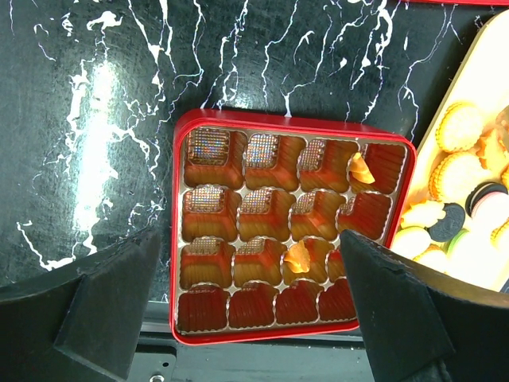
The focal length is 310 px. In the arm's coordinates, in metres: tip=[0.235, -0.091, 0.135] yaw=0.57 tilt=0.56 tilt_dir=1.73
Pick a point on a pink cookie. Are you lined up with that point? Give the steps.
Pink cookie: at (490, 214)
Where the gripper would land: (222, 174)
Error right in the image: about 0.291 m
Error up in the image: about -0.064 m
Image right, in the arm's axes = (cos(yaw), sin(yaw)) = (cos(0.57), sin(0.57)) = (0.842, 0.540)
Image up, in the arm's axes = (-sin(yaw), cos(yaw)) = (-0.540, 0.842)
Move = error right * image right + error up * image up = 0.291 * (0.842, 0.540) + (-0.064) * (-0.540, 0.842) = (0.280, 0.103) m
Target = tip + move = (0.235, -0.091) + (0.280, 0.103) = (0.515, 0.012) m
Length of the move = sqrt(0.280^2 + 0.103^2) = 0.298 m
Lined up (within 0.02 m)? 0.298 >= 0.02, so no
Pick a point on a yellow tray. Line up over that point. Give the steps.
Yellow tray: at (481, 79)
Where the gripper would land: (222, 174)
Error right in the image: about 0.251 m
Error up in the image: about 0.072 m
Image right, in the arm's axes = (cos(yaw), sin(yaw)) = (cos(0.57), sin(0.57)) = (0.842, 0.540)
Image up, in the arm's axes = (-sin(yaw), cos(yaw)) = (-0.540, 0.842)
Move = error right * image right + error up * image up = 0.251 * (0.842, 0.540) + 0.072 * (-0.540, 0.842) = (0.172, 0.196) m
Target = tip + move = (0.235, -0.091) + (0.172, 0.196) = (0.407, 0.105) m
Length of the move = sqrt(0.172^2 + 0.196^2) = 0.261 m
Lined up before moving (within 0.02 m)? 0.261 >= 0.02, so no
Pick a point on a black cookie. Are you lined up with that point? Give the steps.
Black cookie: at (446, 228)
Where the gripper would land: (222, 174)
Error right in the image: about 0.242 m
Error up in the image: about -0.079 m
Image right, in the arm's axes = (cos(yaw), sin(yaw)) = (cos(0.57), sin(0.57)) = (0.842, 0.540)
Image up, in the arm's axes = (-sin(yaw), cos(yaw)) = (-0.540, 0.842)
Move = error right * image right + error up * image up = 0.242 * (0.842, 0.540) + (-0.079) * (-0.540, 0.842) = (0.246, 0.064) m
Target = tip + move = (0.235, -0.091) + (0.246, 0.064) = (0.481, -0.027) m
Length of the move = sqrt(0.246^2 + 0.064^2) = 0.254 m
Lined up (within 0.02 m)? 0.254 >= 0.02, so no
